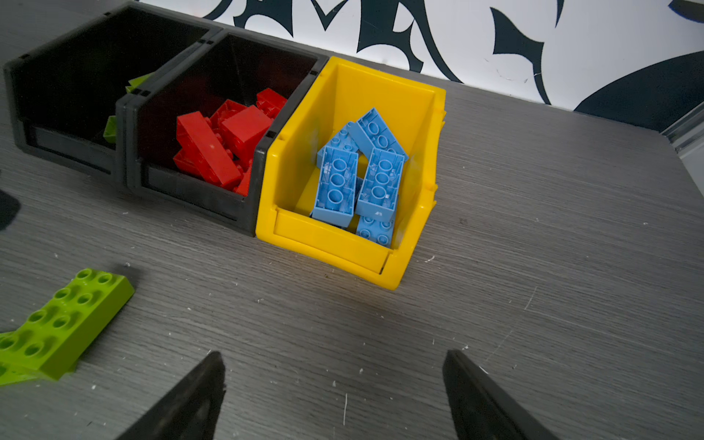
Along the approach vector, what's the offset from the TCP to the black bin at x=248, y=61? Close to 262 millimetres.
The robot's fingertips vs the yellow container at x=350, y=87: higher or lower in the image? In the image, the robot's fingertips appear lower than the yellow container at x=350, y=87.
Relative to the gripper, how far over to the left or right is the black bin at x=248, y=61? 96 millimetres left to line up with the black bin at x=248, y=61.
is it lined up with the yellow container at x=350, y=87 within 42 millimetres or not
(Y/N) N
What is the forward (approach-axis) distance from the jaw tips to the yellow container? That'd be 226 millimetres.
